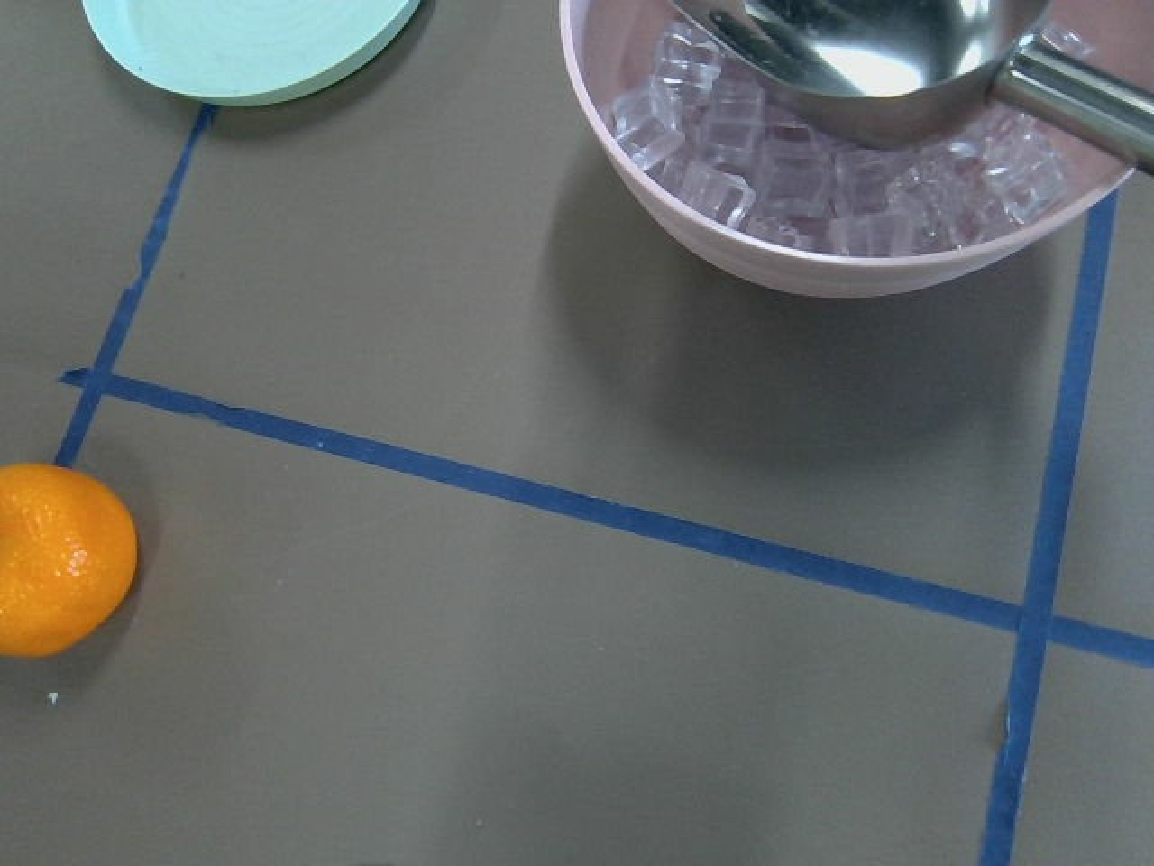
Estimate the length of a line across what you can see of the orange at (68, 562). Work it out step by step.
Real size: about 6.9 cm
Edge pixels: (68, 469), (68, 646)
Size in pixels = 646 - 469 = 177 px
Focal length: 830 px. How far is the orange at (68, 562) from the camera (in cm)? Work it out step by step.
Depth = focal length * real size / size in pixels = 830 * 6.9 / 177 = 32.4 cm
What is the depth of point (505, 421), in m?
0.348
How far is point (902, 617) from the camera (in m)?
0.311
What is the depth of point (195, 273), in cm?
38.3
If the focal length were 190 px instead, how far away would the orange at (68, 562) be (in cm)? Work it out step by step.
Depth = focal length * real size / size in pixels = 190 * 6.9 / 177 = 7.4 cm
